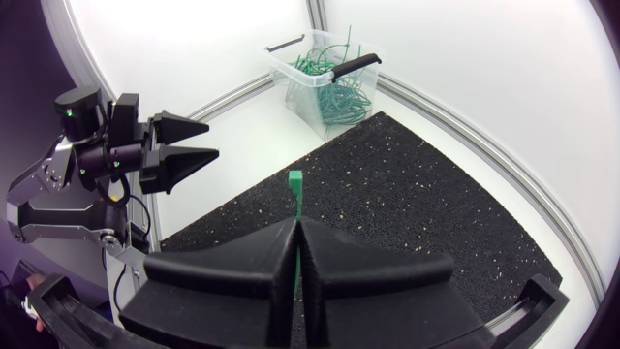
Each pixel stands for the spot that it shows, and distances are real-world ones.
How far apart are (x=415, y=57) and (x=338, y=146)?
0.310 meters

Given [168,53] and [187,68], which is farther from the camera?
[187,68]

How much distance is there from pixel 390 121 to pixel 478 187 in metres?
0.248

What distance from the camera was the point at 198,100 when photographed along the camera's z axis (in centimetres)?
63.3

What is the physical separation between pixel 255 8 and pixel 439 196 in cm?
68.5

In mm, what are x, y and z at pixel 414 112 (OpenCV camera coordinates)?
(288, -129, 498)

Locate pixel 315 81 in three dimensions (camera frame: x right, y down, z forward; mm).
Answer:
(23, -132, 340)

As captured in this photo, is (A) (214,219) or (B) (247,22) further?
(B) (247,22)

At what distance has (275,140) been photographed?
524mm

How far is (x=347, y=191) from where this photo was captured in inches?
14.96

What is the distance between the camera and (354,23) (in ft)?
1.830

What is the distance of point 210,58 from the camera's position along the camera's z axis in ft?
1.883

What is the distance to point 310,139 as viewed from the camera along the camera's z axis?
1.651 feet

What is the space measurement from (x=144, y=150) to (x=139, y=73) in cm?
46.1

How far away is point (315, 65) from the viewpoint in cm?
50.8

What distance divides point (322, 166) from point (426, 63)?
1.184 feet

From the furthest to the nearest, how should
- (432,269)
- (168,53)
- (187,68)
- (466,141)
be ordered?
1. (187,68)
2. (168,53)
3. (466,141)
4. (432,269)

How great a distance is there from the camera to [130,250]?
0.288 meters

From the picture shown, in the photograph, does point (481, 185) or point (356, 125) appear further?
point (356, 125)

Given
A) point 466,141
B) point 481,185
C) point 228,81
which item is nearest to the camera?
point 481,185

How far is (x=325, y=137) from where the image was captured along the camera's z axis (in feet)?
1.561

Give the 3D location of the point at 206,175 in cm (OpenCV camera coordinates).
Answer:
(-22.4, 2.9, 49.1)

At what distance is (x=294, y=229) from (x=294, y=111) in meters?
0.498
